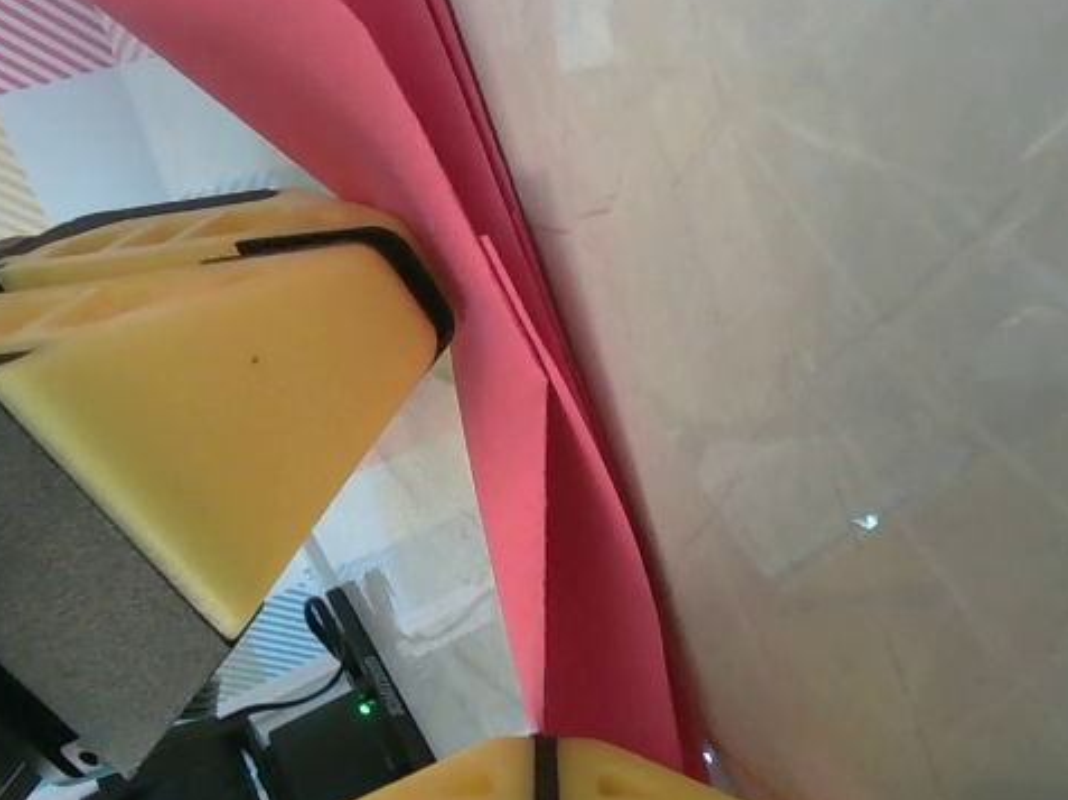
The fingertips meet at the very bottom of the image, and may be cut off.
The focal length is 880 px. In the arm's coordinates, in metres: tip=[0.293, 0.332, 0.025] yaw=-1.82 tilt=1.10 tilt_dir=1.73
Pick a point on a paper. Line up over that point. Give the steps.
Paper: at (310, 25)
Spot straight below the gripper: (662, 722)
Offset right in the picture: about -0.054 m
Offset up in the picture: about 0.058 m
Picture right, in the arm's axes = (cos(yaw), sin(yaw)) = (cos(-1.82), sin(-1.82)) = (-0.247, -0.969)
Picture up, in the arm's axes = (-sin(yaw), cos(yaw)) = (0.969, -0.247)
Move = offset right * picture right + offset up * picture up = -0.054 * (-0.247, -0.969) + 0.058 * (0.969, -0.247) = (0.070, 0.038) m
Goal = tip + move = (0.293, 0.332) + (0.070, 0.038) = (0.363, 0.370) m
Distance to move = sqrt(0.070^2 + 0.038^2) = 0.080 m
Lined up before the move (within 0.02 m)? 0.080 >= 0.02, so no
